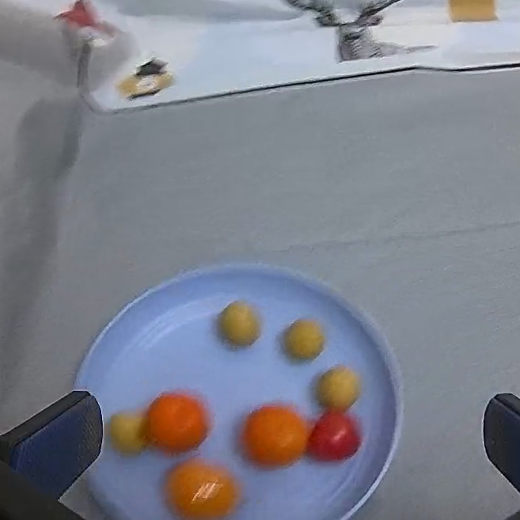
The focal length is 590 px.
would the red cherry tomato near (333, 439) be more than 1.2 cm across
Yep
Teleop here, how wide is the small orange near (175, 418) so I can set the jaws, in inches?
1.5 in
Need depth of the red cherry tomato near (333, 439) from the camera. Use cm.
32.3 cm
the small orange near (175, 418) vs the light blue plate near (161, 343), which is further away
The light blue plate
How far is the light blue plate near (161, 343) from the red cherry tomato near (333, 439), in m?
0.134 m
